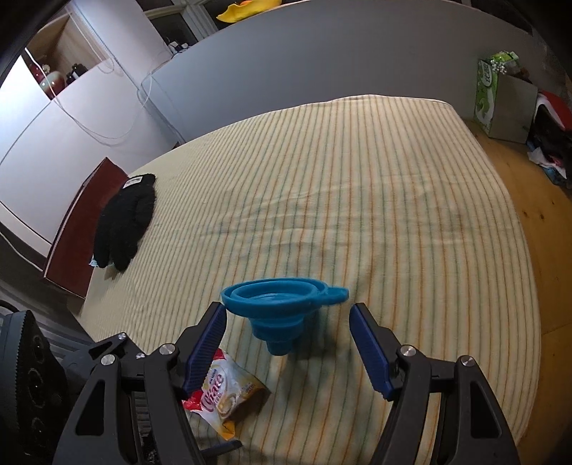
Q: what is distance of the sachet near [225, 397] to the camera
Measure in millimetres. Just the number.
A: 117
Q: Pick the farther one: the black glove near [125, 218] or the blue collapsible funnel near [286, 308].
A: black glove
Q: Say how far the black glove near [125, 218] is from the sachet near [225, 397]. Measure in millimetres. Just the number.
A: 265
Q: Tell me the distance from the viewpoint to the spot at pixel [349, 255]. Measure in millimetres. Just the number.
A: 149
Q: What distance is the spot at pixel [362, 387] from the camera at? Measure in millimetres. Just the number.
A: 106
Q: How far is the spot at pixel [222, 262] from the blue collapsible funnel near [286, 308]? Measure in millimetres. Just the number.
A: 102
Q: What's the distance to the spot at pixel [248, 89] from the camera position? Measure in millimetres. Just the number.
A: 549
